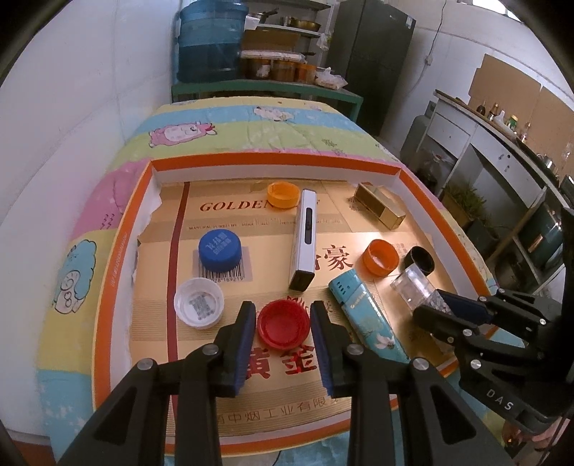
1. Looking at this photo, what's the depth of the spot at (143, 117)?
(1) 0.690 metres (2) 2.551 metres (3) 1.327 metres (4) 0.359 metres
4
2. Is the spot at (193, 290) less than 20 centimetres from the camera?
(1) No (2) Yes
2
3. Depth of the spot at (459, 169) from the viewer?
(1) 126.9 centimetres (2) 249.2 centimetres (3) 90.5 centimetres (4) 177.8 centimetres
3
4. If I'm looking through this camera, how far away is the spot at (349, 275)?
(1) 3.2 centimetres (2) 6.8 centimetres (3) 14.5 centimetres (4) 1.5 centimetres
3
